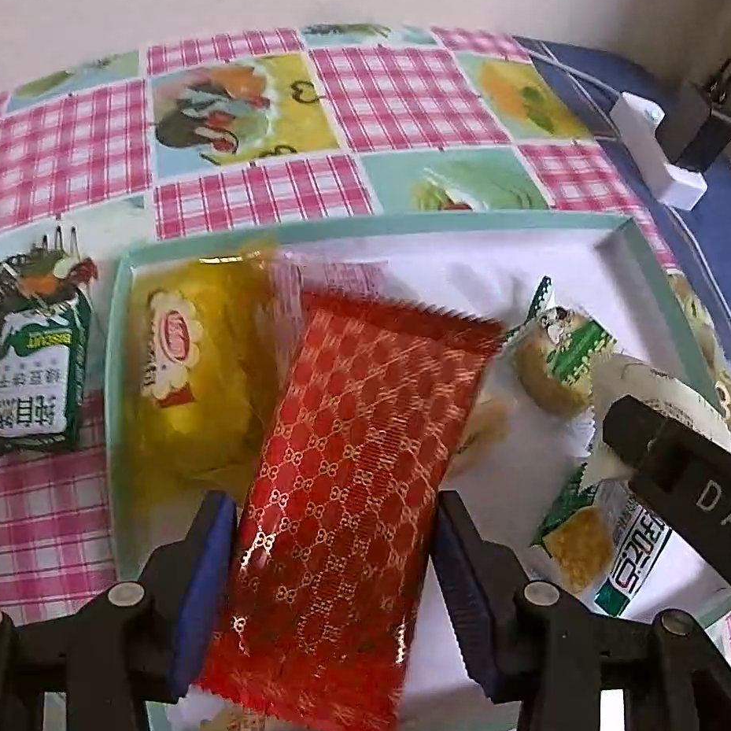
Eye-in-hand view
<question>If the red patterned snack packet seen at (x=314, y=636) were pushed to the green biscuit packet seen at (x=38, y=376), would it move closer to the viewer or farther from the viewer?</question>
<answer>Farther</answer>
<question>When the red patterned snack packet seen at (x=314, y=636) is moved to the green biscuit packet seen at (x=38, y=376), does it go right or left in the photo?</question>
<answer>Left</answer>
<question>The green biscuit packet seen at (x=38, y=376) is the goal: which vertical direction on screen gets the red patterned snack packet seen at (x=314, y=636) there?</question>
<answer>Up</answer>
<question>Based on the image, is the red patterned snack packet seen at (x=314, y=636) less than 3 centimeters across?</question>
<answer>Nope</answer>
